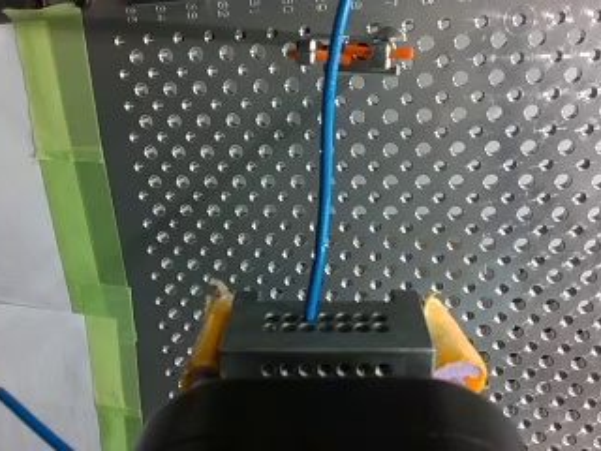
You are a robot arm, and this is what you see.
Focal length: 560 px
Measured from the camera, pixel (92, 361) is 450 millimetres away.
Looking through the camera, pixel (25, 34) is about 377 millimetres away.
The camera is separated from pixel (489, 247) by 353 millimetres.
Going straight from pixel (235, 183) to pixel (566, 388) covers 257 millimetres.
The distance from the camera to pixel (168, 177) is 386 millimetres.
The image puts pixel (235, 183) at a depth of 377 millimetres.
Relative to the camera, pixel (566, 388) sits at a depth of 368 millimetres.
